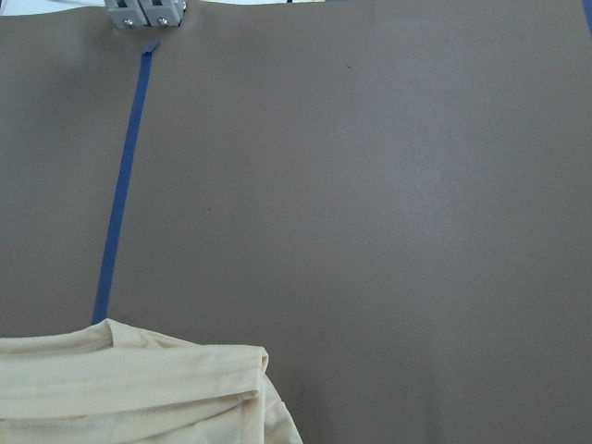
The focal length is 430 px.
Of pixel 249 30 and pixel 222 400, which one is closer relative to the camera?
pixel 222 400

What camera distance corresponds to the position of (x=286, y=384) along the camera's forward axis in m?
0.285

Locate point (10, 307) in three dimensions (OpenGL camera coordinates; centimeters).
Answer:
(-21.4, -6.5, -31.8)

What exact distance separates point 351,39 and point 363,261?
210 mm

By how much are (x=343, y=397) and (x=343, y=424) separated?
0.016 meters

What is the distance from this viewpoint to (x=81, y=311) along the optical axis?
0.313 metres

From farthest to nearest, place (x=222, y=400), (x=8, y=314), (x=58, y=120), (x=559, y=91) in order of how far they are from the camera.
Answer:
(x=58, y=120) → (x=559, y=91) → (x=8, y=314) → (x=222, y=400)

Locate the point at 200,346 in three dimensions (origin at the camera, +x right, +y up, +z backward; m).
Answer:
(-0.066, -0.086, -0.292)

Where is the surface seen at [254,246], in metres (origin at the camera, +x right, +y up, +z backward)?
(-0.032, -0.019, -0.322)

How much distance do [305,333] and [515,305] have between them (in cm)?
14.5

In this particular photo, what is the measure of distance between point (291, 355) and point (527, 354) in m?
0.156

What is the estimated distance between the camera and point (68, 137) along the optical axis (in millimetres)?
371

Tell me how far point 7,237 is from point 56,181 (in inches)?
2.25

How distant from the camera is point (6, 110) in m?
0.387

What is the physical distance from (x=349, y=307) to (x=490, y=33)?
27.7 cm

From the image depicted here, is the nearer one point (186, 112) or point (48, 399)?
point (48, 399)

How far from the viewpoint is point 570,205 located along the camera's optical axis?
31.6cm

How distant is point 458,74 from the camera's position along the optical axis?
367mm

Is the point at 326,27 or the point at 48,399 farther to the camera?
the point at 326,27

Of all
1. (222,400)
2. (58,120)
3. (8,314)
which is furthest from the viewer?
(58,120)

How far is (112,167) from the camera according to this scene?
0.356 meters

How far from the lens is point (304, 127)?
35.8cm

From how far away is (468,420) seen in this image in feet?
0.882
